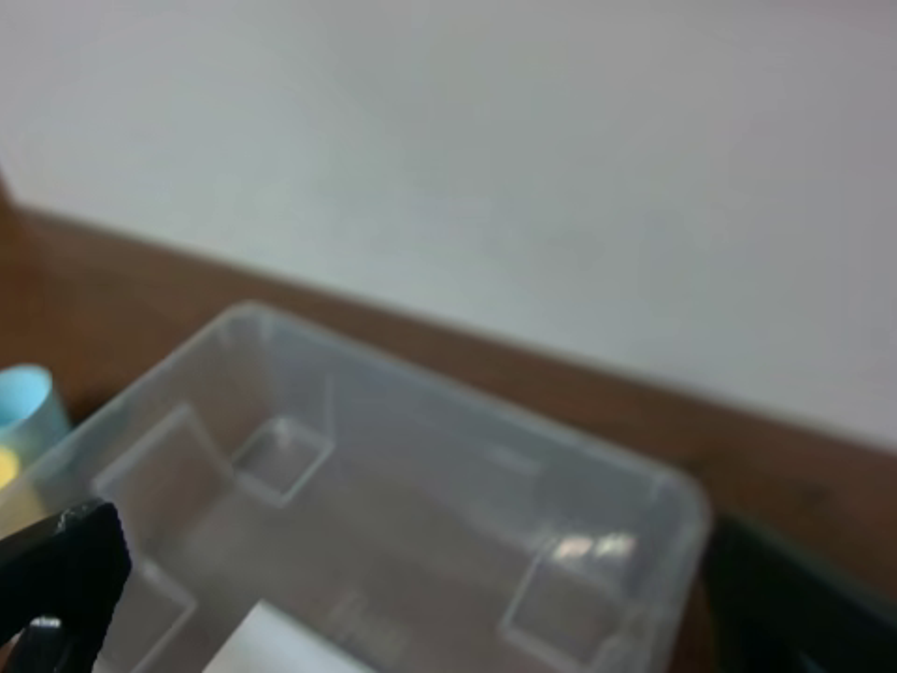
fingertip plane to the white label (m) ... 0.228
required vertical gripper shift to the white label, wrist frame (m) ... down 0.311
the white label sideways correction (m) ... left 0.097
